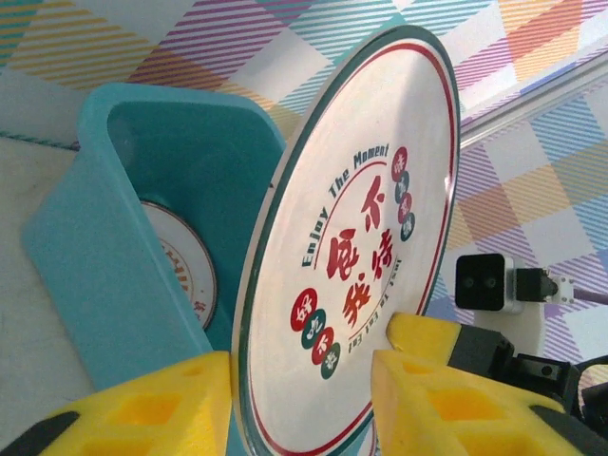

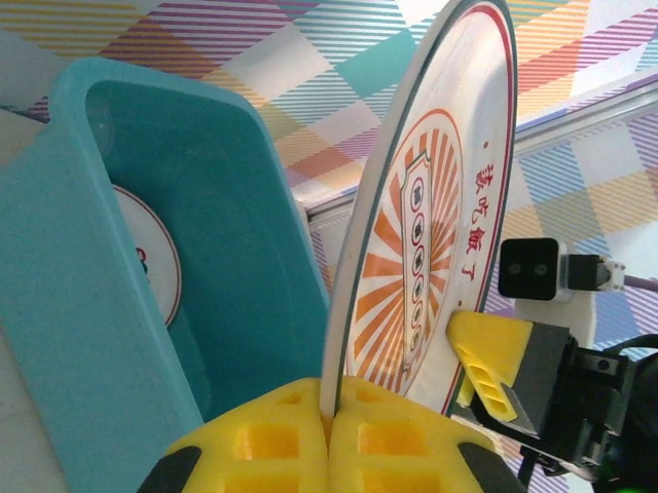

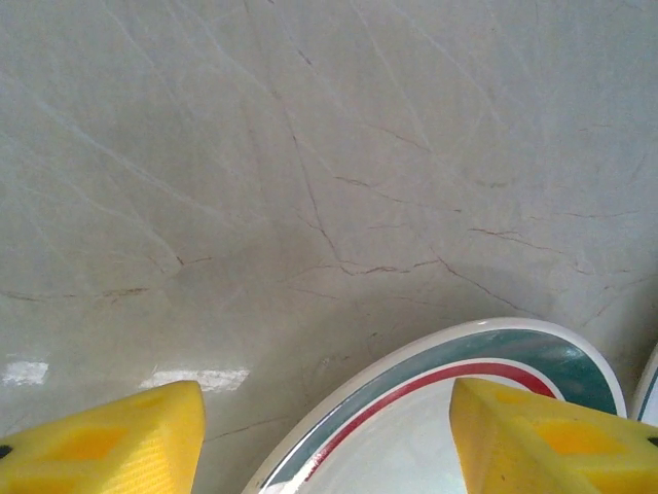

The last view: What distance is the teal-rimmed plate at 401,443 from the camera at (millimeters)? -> 138 mm
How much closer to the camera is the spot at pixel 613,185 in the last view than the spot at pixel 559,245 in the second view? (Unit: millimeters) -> 98 mm
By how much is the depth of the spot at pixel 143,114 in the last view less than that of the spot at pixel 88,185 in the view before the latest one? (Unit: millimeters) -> 123 mm
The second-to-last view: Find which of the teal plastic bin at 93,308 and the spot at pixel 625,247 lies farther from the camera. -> The spot at pixel 625,247
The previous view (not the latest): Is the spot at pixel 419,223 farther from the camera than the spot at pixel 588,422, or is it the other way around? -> The spot at pixel 588,422
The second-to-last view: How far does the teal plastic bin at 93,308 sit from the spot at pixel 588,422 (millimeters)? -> 286 mm
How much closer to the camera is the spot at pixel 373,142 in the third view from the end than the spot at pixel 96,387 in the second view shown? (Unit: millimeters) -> 127 mm
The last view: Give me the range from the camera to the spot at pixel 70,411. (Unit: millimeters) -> 101 mm
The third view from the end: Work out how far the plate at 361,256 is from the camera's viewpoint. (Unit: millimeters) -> 161 mm
